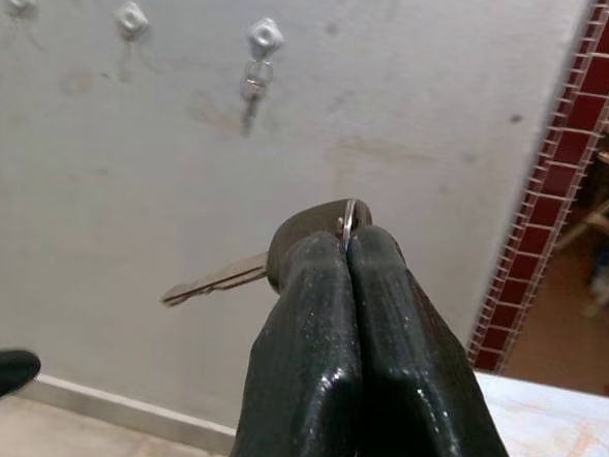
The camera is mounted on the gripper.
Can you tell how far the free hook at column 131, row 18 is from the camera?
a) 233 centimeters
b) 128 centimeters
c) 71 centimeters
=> c
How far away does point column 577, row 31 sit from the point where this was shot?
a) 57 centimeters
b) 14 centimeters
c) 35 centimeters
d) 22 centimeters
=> a
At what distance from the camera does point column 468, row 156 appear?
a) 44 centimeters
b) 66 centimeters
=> b
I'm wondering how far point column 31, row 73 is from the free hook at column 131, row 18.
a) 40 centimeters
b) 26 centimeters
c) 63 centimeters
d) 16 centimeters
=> b
